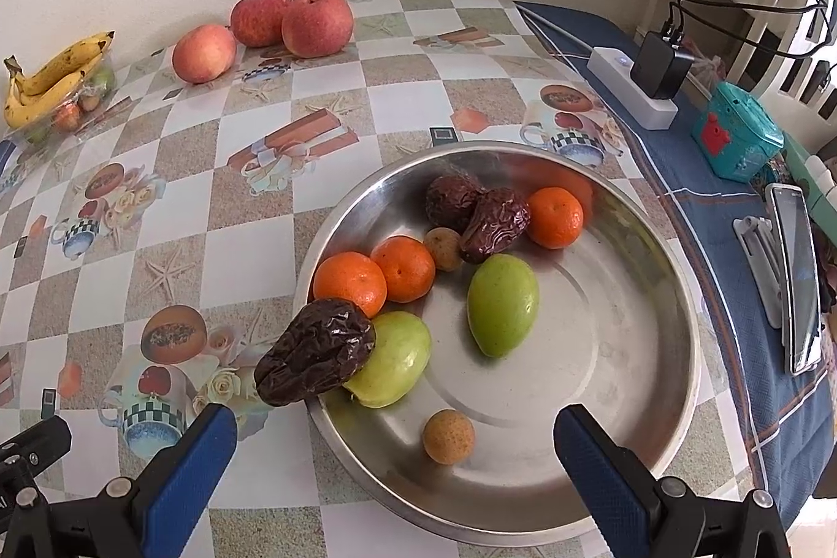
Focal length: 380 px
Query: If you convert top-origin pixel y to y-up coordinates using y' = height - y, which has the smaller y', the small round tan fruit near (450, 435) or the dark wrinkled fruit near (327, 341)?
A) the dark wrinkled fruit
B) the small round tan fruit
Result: B)
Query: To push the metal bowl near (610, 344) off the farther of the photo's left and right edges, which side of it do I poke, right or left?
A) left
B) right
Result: B)
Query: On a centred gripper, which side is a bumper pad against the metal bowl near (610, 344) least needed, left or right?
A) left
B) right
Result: A)
